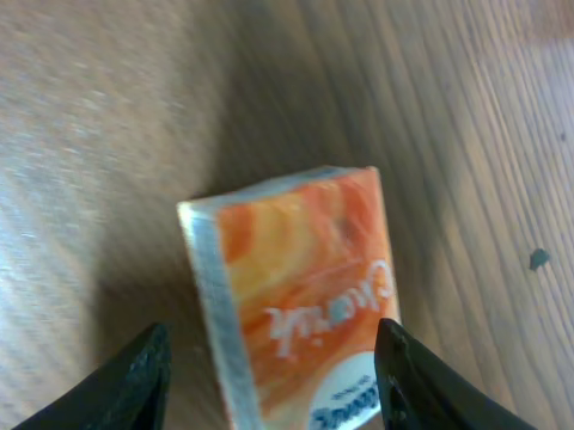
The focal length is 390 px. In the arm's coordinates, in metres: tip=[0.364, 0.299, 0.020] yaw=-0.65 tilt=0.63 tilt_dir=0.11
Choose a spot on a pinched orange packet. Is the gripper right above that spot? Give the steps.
Pinched orange packet: pixel (287, 238)
Going straight down, the gripper lands at: (265, 355)
Gap right in the image ≈ 0.003 m
Gap up in the image ≈ 0.029 m
Image right, in the arm's axes = (cos(yaw), sin(yaw)) = (cos(-0.65), sin(-0.65)) = (0.796, -0.605)
Image up, in the arm's axes = (-sin(yaw), cos(yaw)) = (0.605, 0.796)
Move = gap right * image right + gap up * image up = 0.003 * (0.796, -0.605) + 0.029 * (0.605, 0.796) = (0.020, 0.021) m
Goal = tip + move = (0.364, 0.299) + (0.020, 0.021) = (0.384, 0.320) m
Length of the move = sqrt(0.020^2 + 0.021^2) = 0.029 m
Lined up (within 0.02 m)? 0.029 >= 0.02, so no
